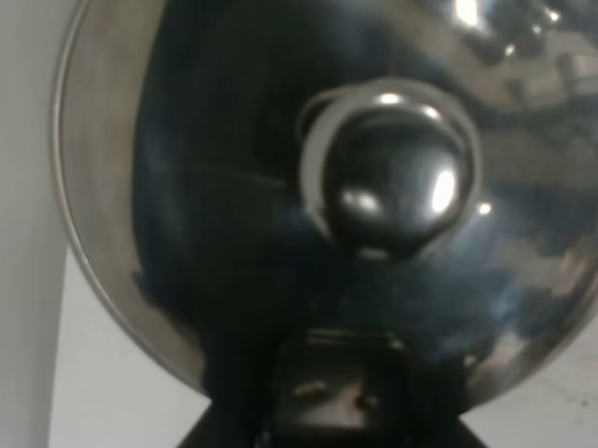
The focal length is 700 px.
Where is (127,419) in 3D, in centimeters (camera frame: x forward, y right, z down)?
(34.8, -8.3, 9.5)

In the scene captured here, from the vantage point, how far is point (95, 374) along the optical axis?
0.35m

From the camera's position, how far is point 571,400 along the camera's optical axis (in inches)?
9.52

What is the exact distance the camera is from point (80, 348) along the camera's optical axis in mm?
354

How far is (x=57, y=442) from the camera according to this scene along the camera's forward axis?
1.219ft

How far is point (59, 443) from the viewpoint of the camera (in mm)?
370

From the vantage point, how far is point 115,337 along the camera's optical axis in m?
0.34

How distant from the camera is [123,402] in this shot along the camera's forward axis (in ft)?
1.14

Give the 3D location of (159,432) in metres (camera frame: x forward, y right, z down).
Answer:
(0.340, -0.066, 0.099)

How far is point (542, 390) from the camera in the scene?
0.25m

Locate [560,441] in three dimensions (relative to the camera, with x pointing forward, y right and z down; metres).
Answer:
(0.244, 0.089, 0.074)

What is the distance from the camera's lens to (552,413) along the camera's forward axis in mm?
244
